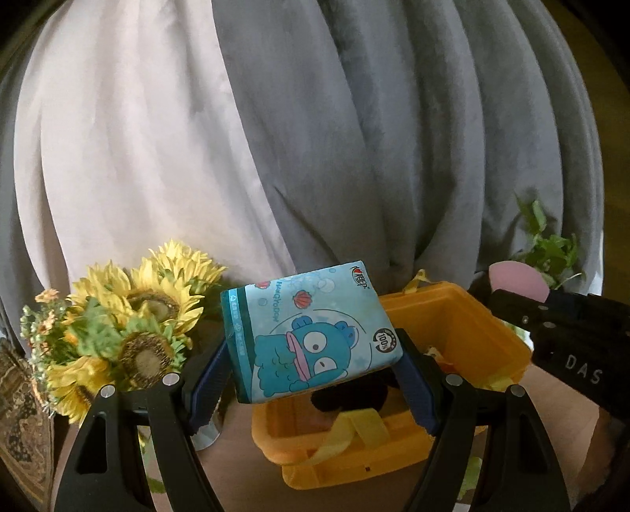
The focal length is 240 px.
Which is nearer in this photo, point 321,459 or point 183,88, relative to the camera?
point 321,459

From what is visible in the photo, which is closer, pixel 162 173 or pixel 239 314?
pixel 239 314

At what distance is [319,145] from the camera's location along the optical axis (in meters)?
0.255

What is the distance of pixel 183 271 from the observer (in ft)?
0.718

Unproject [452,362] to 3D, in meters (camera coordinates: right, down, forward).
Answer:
(0.215, 0.144, 0.309)

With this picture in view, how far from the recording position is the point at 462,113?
0.718 ft

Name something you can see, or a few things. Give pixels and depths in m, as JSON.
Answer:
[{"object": "tissue pack", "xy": [311, 331], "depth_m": 0.094}, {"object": "yellow bin", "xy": [453, 315], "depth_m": 0.311}]

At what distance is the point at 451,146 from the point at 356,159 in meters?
0.136

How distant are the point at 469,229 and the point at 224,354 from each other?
34.6cm

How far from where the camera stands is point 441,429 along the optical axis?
53 mm

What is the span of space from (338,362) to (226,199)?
0.244 m

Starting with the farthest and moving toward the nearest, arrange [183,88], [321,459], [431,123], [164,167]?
1. [431,123]
2. [164,167]
3. [183,88]
4. [321,459]

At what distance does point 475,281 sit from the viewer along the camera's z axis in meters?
0.438

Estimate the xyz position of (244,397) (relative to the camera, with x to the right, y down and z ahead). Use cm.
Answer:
(-2.6, 4.9, 8.0)

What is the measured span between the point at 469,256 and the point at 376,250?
15.9 cm

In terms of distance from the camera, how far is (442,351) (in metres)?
0.337

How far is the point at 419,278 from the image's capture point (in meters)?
0.312

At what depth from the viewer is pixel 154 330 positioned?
0.152 metres
